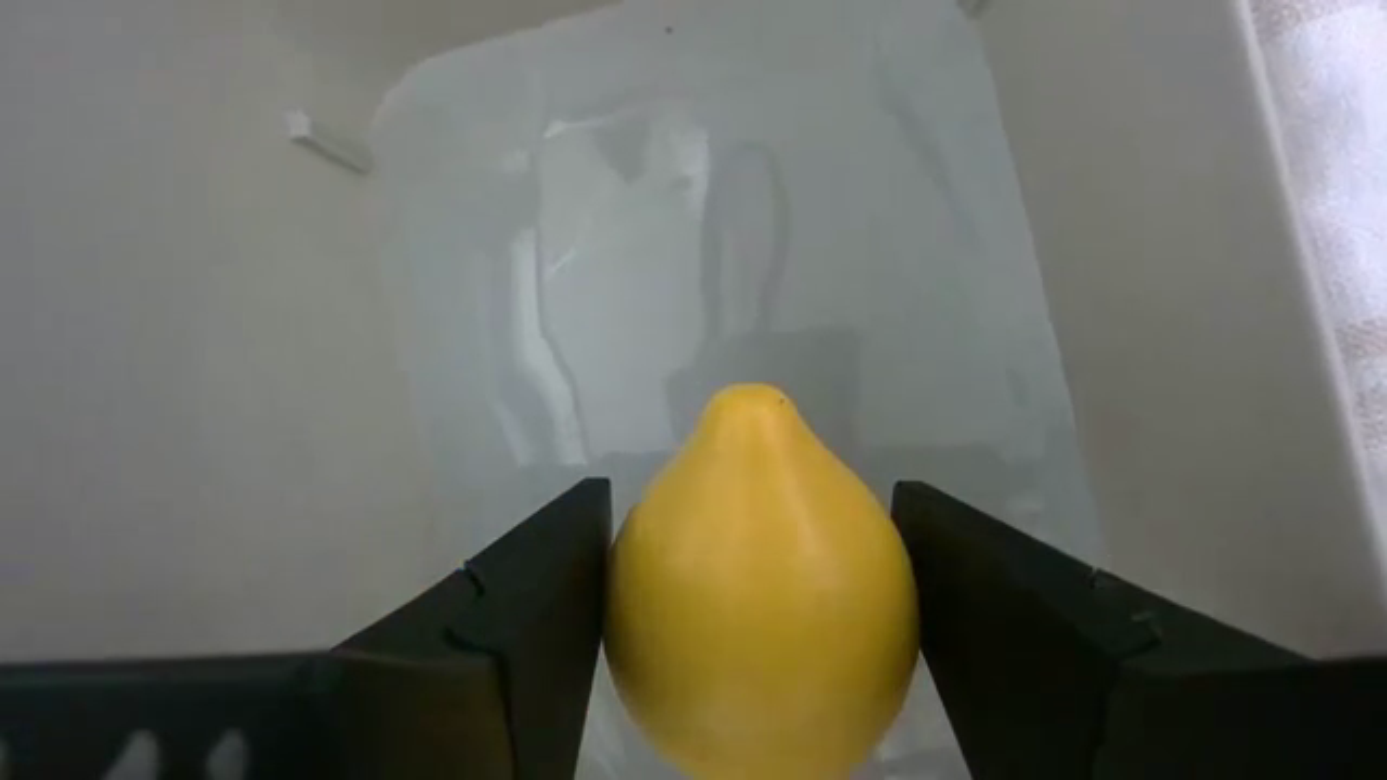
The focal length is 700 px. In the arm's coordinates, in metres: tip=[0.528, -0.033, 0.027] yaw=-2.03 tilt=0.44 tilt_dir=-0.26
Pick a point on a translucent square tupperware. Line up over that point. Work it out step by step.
Translucent square tupperware: pixel (716, 258)
Spot straight below the gripper: (763, 519)
Offset right in the picture ~ -0.007 m
Offset up in the picture ~ 0.043 m
Picture right, in the arm's axes = (cos(yaw), sin(yaw)) = (cos(-2.03), sin(-2.03)) = (-0.443, -0.896)
Picture up, in the arm's axes = (-sin(yaw), cos(yaw)) = (0.896, -0.443)
Move = offset right * picture right + offset up * picture up = -0.007 * (-0.443, -0.896) + 0.043 * (0.896, -0.443) = (0.042, -0.013) m
New position = tip + move = (0.528, -0.033) + (0.042, -0.013) = (0.570, -0.046) m
Distance to move = sqrt(0.042**2 + (-0.013)**2) = 0.044 m
Lined up before the move (within 0.02 m)? 0.044 >= 0.02, so no
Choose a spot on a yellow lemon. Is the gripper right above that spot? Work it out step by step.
Yellow lemon: pixel (757, 629)
Spot straight below the gripper: (763, 519)
Offset right in the picture ~ -0.001 m
Offset up in the picture ~ -0.009 m
Picture right, in the arm's axes = (cos(yaw), sin(yaw)) = (cos(-2.03), sin(-2.03)) = (-0.443, -0.896)
Picture up, in the arm's axes = (-sin(yaw), cos(yaw)) = (0.896, -0.443)
Move = offset right * picture right + offset up * picture up = -0.001 * (-0.443, -0.896) + (-0.009) * (0.896, -0.443) = (-0.008, 0.005) m
New position = tip + move = (0.528, -0.033) + (-0.008, 0.005) = (0.520, -0.028) m
Distance to move = sqrt((-0.008)**2 + 0.005**2) = 0.009 m
Lined up (within 0.02 m)? 0.009 < 0.02, so yes
